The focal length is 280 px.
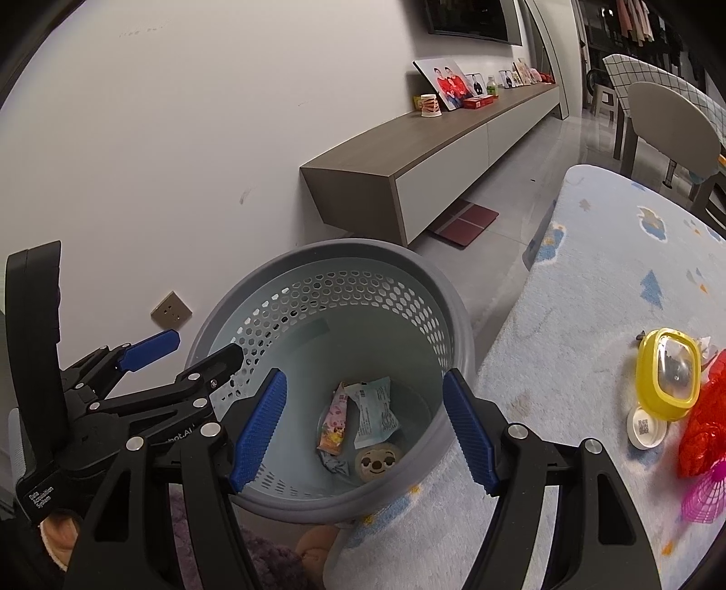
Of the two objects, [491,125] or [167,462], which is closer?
[167,462]

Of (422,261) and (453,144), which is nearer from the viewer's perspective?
(422,261)

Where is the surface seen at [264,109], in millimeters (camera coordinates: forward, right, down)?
(535, -250, -505)

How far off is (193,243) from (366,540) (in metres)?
0.679

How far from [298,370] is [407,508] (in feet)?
0.910

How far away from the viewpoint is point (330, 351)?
0.404m

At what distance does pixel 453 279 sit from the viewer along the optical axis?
81.6 centimetres

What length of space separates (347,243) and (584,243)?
0.865 feet

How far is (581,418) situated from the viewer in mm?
140

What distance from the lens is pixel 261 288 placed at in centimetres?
30.4

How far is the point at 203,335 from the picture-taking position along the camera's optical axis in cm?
25.8

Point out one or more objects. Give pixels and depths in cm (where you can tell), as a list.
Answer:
- white cap [645, 426]
- yellow container [667, 379]
- blue patterned tablecloth [591, 318]: 18.1 cm

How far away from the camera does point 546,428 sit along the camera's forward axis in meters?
0.146

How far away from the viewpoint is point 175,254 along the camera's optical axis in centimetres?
54.7

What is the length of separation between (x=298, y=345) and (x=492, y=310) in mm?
569

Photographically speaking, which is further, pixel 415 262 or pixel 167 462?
pixel 415 262

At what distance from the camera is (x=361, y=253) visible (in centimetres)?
28.3

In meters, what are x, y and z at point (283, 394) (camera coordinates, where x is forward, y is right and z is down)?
(0.112, -0.035, 0.036)
